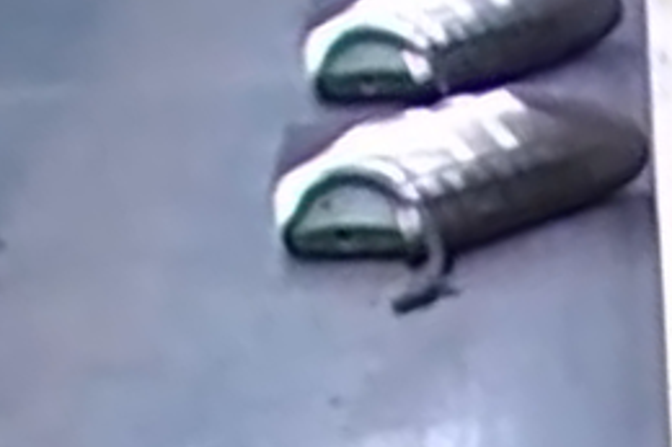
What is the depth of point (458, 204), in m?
1.14
